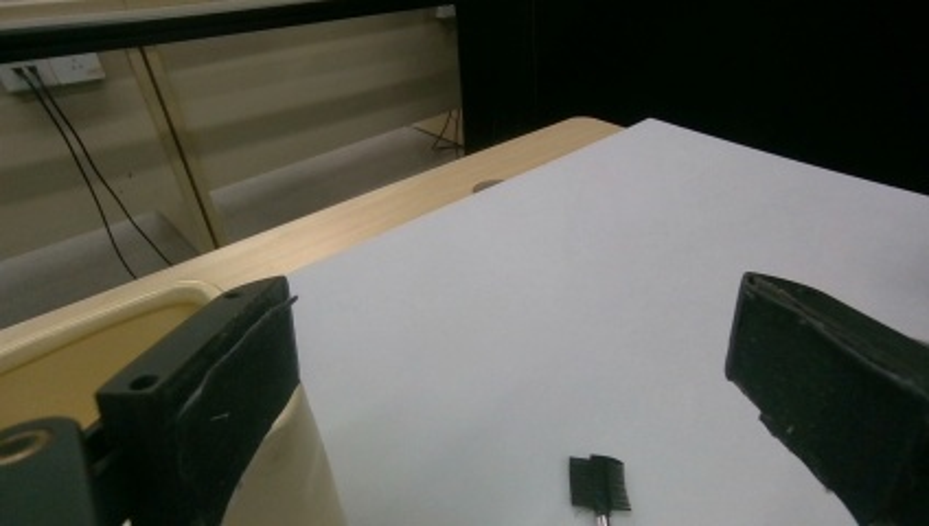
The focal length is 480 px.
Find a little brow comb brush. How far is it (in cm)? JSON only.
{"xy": [599, 478], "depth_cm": 21.2}
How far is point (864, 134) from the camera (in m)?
0.794
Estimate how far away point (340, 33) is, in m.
1.420
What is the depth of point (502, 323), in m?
0.298
